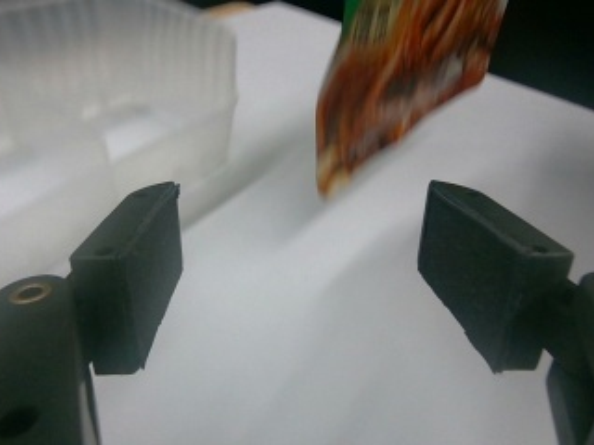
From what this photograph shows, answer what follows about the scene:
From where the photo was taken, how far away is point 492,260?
81 mm

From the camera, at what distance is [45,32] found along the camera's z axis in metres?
0.274

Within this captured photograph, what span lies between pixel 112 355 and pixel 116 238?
23mm

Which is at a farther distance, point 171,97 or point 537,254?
point 171,97

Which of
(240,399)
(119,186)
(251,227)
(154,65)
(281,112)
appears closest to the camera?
(240,399)

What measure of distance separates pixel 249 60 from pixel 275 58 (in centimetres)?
3.3

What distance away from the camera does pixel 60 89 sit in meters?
0.301

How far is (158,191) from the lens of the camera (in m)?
0.098

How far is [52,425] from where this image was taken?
0.046 m

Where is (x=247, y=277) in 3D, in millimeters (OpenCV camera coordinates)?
(-29, 32, 238)

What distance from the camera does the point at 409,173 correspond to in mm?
341

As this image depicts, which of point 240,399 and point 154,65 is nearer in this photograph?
point 240,399

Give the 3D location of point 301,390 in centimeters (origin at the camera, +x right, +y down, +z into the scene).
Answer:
(0.2, 8.1, 19.4)

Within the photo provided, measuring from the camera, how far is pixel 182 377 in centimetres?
18.9

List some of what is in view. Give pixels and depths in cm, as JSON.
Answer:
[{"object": "tray", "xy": [51, 139], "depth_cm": 24.9}]

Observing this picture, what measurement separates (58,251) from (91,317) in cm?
17.0

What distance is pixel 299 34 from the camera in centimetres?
55.2

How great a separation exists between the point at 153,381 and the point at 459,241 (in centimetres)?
15.7
